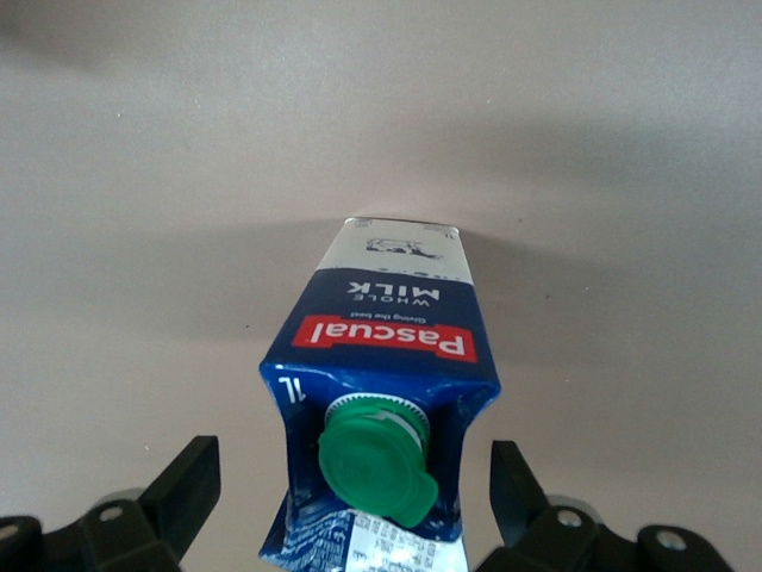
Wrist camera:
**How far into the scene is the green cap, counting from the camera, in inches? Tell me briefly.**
The camera sees the green cap at a depth of 4.7 inches.

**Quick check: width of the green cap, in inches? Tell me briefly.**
For the green cap, the width is 1.1 inches.

